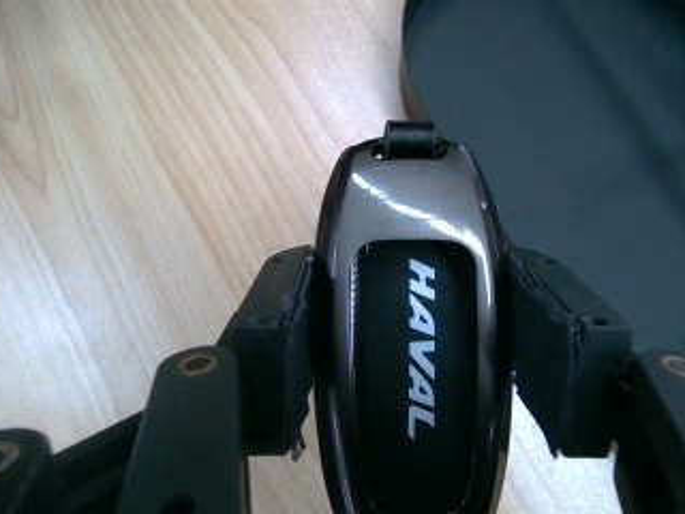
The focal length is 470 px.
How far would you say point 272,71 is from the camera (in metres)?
0.23

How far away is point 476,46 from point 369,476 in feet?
0.70

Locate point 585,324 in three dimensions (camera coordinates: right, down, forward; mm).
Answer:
(35, 10, 64)

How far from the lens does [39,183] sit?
0.752 ft

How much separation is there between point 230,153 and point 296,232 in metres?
0.05

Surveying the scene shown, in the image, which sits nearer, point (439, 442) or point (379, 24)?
point (439, 442)

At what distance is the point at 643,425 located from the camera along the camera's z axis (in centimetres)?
5.9

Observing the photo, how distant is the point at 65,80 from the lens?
0.24 metres

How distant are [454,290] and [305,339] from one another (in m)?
0.03

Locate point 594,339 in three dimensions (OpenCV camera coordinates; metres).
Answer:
(0.036, 0.012, 0.064)

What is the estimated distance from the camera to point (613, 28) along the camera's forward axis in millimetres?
224

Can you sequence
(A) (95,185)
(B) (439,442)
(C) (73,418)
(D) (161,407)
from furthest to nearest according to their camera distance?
(A) (95,185), (C) (73,418), (B) (439,442), (D) (161,407)

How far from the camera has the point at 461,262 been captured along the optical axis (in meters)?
0.08

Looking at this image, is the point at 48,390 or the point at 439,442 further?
the point at 48,390

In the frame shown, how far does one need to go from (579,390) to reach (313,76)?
204 millimetres

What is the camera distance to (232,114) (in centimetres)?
23.0

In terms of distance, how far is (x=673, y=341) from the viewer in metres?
0.19
